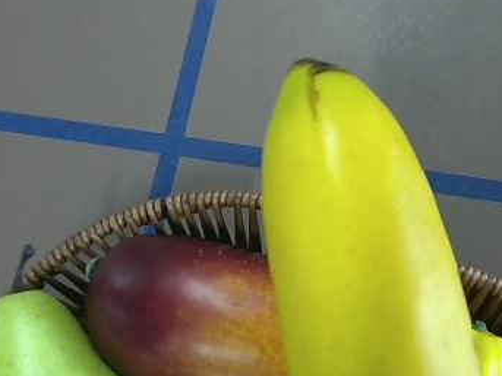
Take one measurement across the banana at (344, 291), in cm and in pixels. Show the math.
True size ≈ 3.8 cm
Endpoints: (278, 302), (457, 273)
Apparent size = √((457 - 278)² + (302 - 273)²) = 181 px
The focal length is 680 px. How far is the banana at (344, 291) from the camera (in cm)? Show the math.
Depth = focal length · true size / apparent size = 680 · 3.8 / 181 = 14.3 cm
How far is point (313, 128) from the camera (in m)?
0.145
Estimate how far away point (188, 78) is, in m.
0.344
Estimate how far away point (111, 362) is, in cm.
25.5
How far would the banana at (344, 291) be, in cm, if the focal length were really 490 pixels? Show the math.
Depth = focal length · true size / apparent size = 490 · 3.8 / 181 = 10.3 cm
